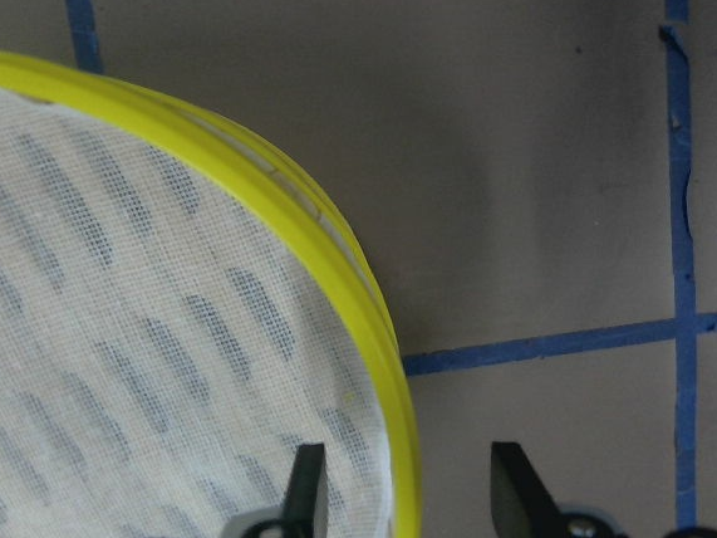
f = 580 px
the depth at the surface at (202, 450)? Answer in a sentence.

Looking through the camera, the surface at (202, 450) is about 18.0 cm away.

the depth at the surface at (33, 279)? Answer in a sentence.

Looking through the camera, the surface at (33, 279) is about 17.0 cm away.

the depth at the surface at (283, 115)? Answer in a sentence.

Looking through the camera, the surface at (283, 115) is about 24.0 cm away.

